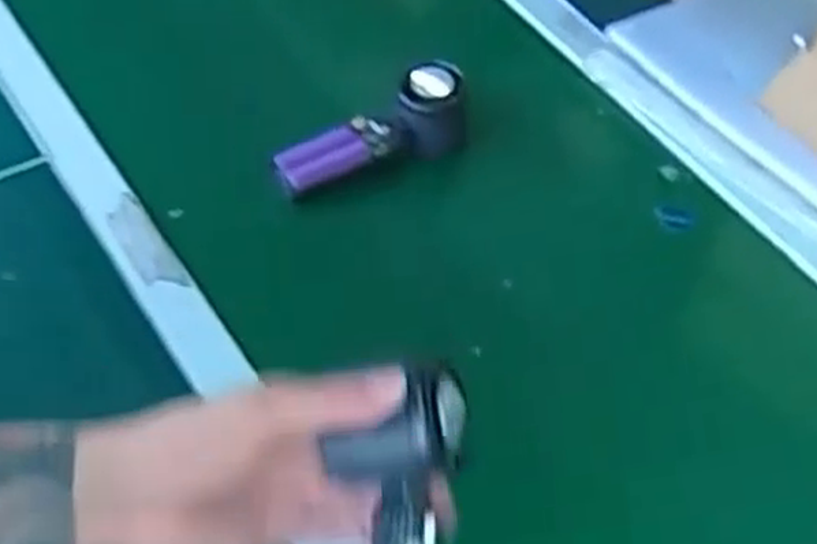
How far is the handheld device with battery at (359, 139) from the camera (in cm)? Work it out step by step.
Edges: (286, 195), (464, 81)
True size: about 16.5 cm
Apparent size = sqrt((464 - 286)^2 + (195 - 81)^2) = 211 px
Focal length: about 1030 px
Distance from the camera = focal length * true size / apparent size = 1030 * 16.5 / 211 = 80.5 cm
